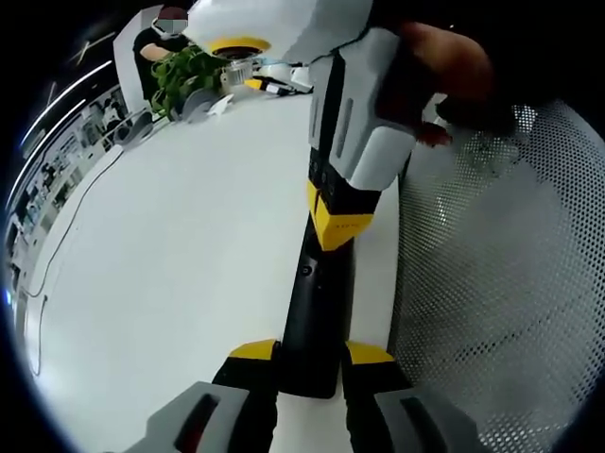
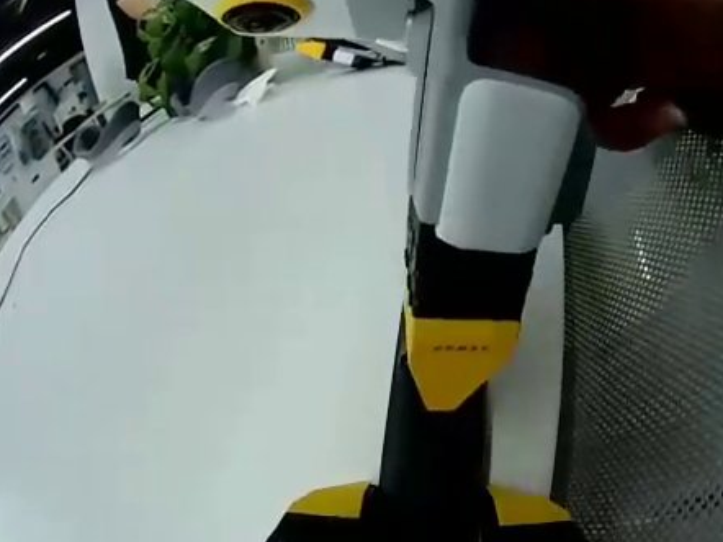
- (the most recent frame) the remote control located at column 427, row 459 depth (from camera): 10.1 cm
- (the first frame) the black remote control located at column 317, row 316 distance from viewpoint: 12.5 cm
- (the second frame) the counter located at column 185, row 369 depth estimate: 17.1 cm
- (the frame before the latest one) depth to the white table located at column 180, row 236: 17.8 cm
